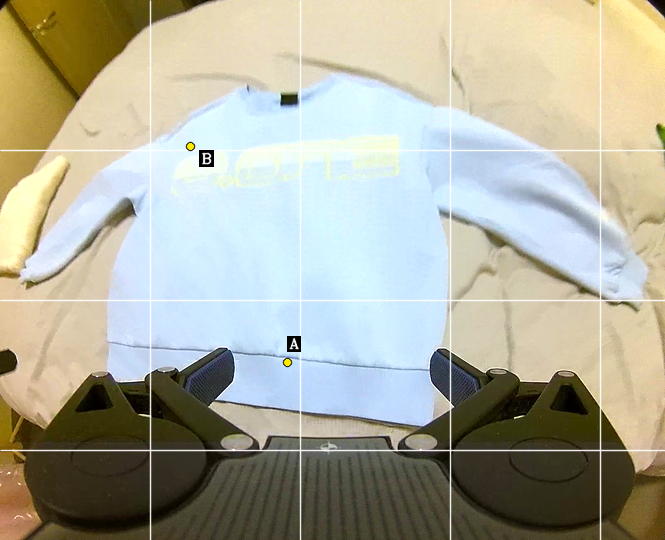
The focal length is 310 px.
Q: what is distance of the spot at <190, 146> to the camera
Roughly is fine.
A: Its depth is about 469 millimeters.
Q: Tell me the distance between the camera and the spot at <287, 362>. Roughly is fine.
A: It's 312 millimeters away.
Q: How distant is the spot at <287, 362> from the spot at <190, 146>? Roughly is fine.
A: Close to 414 millimeters.
